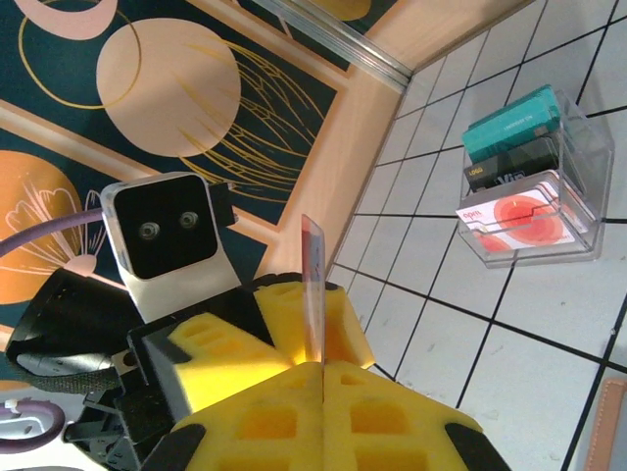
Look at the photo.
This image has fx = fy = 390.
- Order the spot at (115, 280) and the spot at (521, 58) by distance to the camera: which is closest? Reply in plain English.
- Out of the spot at (115, 280) and the spot at (521, 58), closest to the camera is the spot at (521, 58).
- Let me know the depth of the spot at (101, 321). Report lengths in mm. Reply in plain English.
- The range from the camera to the spot at (101, 321) is 219 millimetres.
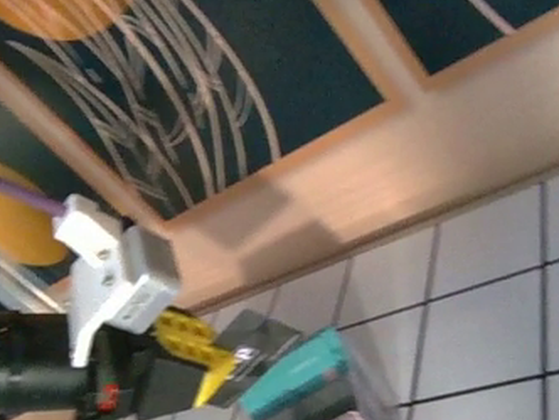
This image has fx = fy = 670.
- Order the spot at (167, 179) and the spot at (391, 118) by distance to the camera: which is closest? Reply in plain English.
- Out of the spot at (167, 179) and the spot at (391, 118), closest to the camera is the spot at (391, 118).
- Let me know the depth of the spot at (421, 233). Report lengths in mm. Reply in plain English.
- The range from the camera to the spot at (421, 233) is 621 millimetres.
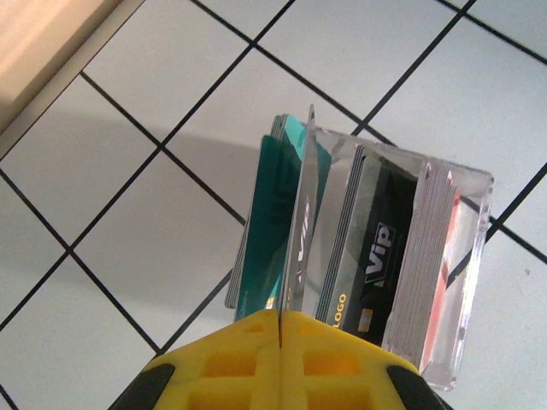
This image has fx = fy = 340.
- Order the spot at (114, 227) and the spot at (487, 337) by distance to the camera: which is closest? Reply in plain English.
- Out of the spot at (114, 227) and the spot at (487, 337), closest to the camera is the spot at (487, 337).
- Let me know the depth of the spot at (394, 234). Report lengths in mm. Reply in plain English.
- The range from the camera to the spot at (394, 234) is 159 millimetres.
